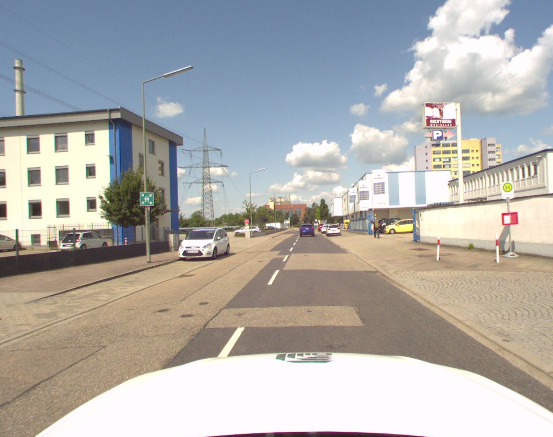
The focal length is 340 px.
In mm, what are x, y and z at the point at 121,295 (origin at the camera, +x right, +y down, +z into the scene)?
(-4185, 2072, 9699)

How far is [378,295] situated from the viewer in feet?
24.4

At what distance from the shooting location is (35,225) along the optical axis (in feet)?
111

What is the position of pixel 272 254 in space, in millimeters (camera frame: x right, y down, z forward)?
(-174, 2066, 20050)

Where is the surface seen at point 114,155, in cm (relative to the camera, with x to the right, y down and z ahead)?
(-1452, -564, 3239)

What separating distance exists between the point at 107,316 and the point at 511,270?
33.4 ft

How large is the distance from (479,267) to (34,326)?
11099 millimetres

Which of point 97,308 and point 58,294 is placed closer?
point 97,308

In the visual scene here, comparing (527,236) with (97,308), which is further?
(527,236)

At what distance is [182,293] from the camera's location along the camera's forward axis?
349 inches

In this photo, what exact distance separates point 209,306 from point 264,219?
191ft

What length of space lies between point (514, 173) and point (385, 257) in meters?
35.2

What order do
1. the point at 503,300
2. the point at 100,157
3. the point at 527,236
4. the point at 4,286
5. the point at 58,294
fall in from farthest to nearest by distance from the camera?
the point at 100,157
the point at 527,236
the point at 4,286
the point at 58,294
the point at 503,300

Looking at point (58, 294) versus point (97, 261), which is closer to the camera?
point (58, 294)

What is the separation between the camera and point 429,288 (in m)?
8.17

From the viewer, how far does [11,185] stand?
113 ft

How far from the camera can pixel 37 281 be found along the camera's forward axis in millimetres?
11524

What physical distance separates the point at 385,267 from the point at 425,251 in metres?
4.30

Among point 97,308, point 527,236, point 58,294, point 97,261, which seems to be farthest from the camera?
point 97,261

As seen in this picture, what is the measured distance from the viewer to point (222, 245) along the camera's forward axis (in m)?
19.3

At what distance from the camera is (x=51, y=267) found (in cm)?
1364

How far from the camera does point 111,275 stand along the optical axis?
42.6 ft

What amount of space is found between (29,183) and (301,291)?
35664 mm
